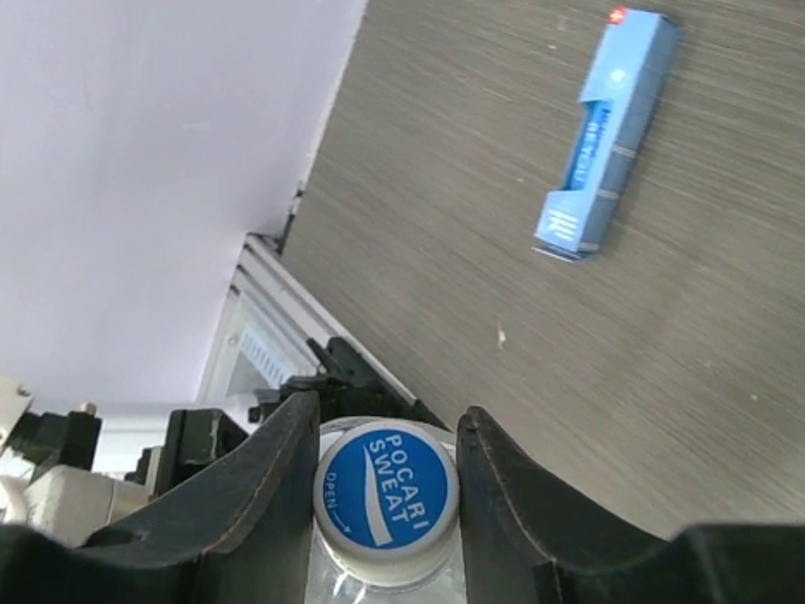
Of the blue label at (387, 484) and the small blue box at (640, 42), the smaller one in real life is the blue label.
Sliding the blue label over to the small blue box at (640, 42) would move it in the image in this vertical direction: up.
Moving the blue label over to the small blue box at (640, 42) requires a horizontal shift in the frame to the right.
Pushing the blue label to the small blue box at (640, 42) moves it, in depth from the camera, farther
